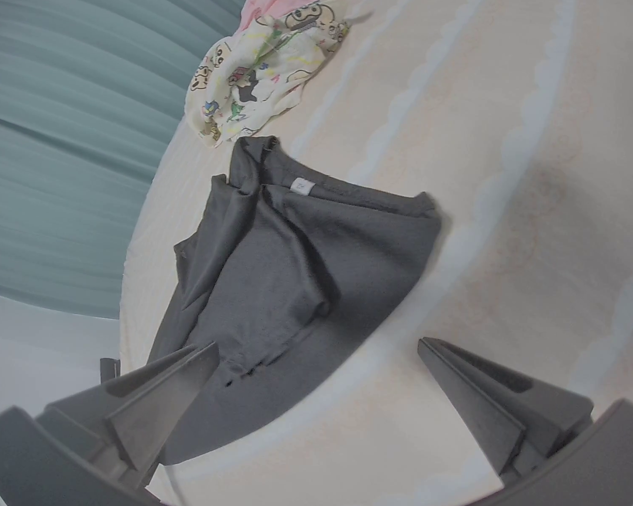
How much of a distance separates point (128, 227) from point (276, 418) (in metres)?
1.949

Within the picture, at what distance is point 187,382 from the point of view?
2.66 inches

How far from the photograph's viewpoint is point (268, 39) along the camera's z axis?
0.486 ft

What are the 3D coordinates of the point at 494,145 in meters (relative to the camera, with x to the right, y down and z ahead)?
(0.088, -0.051, 0.082)

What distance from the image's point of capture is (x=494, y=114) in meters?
0.081

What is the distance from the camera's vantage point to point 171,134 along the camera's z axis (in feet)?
3.788

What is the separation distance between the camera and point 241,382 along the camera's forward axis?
0.157 metres

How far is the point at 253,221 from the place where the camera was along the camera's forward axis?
18.2 centimetres

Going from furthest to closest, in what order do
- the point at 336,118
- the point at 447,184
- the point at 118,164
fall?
the point at 118,164 → the point at 336,118 → the point at 447,184

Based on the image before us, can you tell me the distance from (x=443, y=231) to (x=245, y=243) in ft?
0.512

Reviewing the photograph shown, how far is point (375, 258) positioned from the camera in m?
0.109

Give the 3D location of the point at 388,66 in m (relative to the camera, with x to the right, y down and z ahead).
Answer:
(0.057, -0.143, 0.130)

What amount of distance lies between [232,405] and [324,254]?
0.505ft

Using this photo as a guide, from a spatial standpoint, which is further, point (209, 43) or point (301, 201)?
point (209, 43)

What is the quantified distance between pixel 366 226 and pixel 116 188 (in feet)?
5.951

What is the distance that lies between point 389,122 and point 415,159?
0.036 meters

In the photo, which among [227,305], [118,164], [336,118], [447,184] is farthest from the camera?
[118,164]

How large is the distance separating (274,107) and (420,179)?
0.587ft

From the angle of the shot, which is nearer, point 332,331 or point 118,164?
point 332,331

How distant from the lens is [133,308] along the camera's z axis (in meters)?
0.626

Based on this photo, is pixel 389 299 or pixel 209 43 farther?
pixel 209 43

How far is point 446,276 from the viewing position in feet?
0.299

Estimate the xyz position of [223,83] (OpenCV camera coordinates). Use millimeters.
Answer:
(-114, -205, 207)
